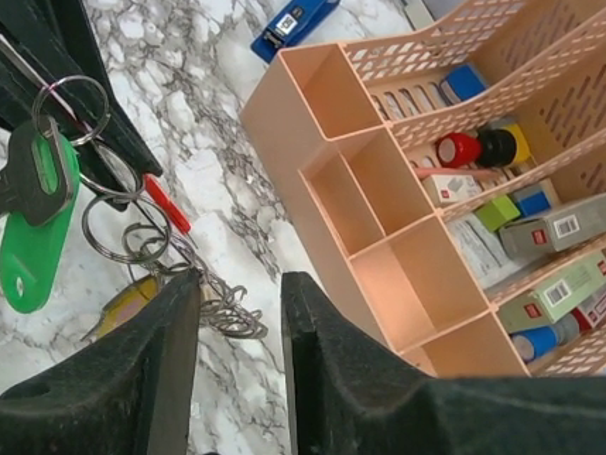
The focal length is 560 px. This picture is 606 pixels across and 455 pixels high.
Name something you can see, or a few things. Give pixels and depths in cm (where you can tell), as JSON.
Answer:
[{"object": "chain", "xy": [230, 312]}, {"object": "larger ring", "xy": [115, 225]}, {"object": "small wire ring", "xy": [72, 103]}, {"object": "yellow key", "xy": [129, 310]}, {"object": "peach slotted organizer", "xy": [298, 173], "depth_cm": 44.6}]

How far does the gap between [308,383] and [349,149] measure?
37.2 centimetres

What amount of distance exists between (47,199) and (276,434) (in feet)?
1.04

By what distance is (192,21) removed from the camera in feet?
1.68

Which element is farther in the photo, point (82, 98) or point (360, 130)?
point (360, 130)

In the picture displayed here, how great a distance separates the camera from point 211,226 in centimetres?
43.7

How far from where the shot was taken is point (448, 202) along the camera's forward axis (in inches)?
21.34

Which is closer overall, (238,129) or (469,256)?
(238,129)

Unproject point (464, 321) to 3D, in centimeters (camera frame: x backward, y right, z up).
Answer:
(-41.5, 11.7, -6.8)

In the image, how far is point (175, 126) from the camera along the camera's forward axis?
18.06 inches

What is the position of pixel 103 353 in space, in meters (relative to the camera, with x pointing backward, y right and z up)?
(-0.087, -0.032, -0.020)

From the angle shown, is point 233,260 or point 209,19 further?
point 209,19

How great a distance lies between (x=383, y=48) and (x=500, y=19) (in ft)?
0.52

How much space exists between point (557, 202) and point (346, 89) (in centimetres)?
29.0

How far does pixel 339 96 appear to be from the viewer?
471mm

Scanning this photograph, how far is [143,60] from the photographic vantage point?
0.47 m

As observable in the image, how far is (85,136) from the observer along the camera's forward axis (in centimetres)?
13.2

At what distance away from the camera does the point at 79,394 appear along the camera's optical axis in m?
0.07
